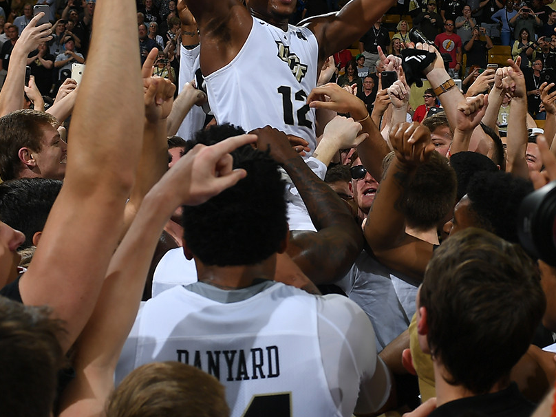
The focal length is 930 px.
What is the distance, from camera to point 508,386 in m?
2.21

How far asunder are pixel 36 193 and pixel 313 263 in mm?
1076

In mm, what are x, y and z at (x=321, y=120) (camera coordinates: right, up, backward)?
(320, 646, -6782)

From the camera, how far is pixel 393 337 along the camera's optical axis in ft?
11.9

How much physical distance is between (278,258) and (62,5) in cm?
1787

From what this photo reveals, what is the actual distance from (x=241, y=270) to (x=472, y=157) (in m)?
2.03

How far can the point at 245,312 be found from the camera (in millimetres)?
2496

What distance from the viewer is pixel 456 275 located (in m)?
2.20

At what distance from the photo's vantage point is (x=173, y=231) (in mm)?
3674

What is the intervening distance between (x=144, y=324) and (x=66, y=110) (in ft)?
10.6

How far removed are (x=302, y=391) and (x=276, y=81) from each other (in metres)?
2.88

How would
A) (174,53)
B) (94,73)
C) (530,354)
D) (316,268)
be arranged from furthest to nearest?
(174,53) → (316,268) → (530,354) → (94,73)

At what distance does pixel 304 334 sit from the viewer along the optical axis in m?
2.48

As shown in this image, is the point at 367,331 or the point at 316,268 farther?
the point at 316,268

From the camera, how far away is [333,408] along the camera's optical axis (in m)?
2.49

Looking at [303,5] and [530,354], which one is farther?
[303,5]

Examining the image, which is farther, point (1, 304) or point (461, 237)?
point (461, 237)

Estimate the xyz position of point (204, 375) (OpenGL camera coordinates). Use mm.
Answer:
(-150, -351, -2031)

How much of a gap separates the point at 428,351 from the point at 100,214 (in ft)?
2.79

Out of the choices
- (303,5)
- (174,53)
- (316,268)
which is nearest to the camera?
(316,268)

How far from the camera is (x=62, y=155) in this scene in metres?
4.66

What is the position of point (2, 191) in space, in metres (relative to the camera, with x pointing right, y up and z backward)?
(-1.03, 0.07, -3.72)

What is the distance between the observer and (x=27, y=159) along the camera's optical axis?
4600 mm
